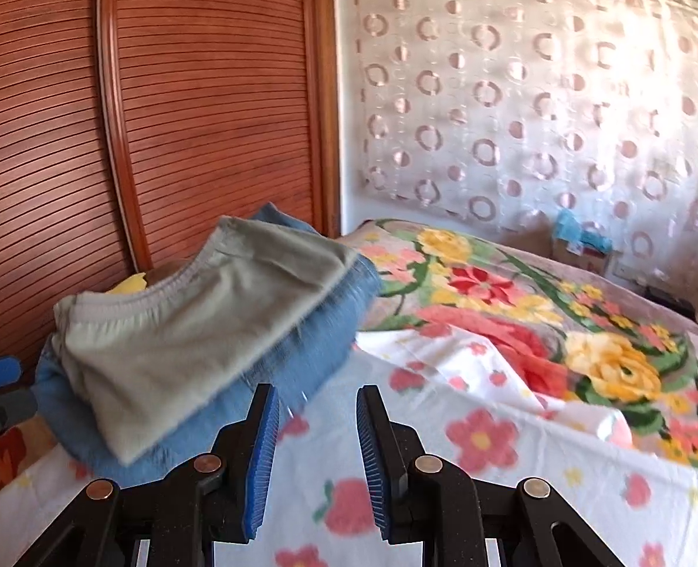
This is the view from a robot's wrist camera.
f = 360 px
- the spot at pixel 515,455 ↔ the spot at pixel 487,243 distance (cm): 110.0
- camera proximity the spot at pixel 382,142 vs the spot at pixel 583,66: spot at pixel 583,66
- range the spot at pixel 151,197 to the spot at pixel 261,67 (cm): 50.4
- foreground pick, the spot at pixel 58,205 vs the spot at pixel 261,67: spot at pixel 58,205
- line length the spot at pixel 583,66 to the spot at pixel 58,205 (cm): 199.7
